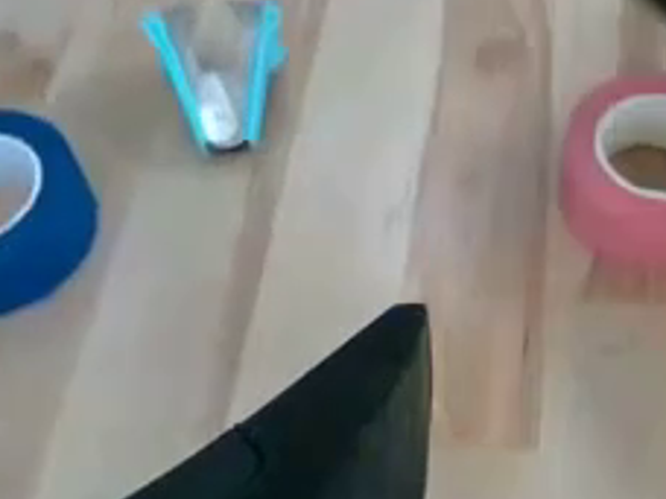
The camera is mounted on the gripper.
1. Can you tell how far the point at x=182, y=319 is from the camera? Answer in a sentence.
As far as I can tell, the point at x=182, y=319 is 29.4 cm from the camera.
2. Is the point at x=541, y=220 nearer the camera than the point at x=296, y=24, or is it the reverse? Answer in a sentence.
Of the point at x=541, y=220 and the point at x=296, y=24, the one in front from the camera's view is the point at x=541, y=220.
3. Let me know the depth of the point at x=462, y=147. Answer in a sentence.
From the viewpoint of this photo, the point at x=462, y=147 is 31.8 cm away.
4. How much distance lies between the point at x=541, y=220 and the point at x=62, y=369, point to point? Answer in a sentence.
The distance separating the point at x=541, y=220 and the point at x=62, y=369 is roughly 14.8 cm.
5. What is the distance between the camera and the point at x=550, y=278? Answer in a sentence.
From the viewpoint of this photo, the point at x=550, y=278 is 28.6 cm away.
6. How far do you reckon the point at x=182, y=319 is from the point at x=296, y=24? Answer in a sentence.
The point at x=296, y=24 lies at a distance from the point at x=182, y=319 of about 12.5 cm.
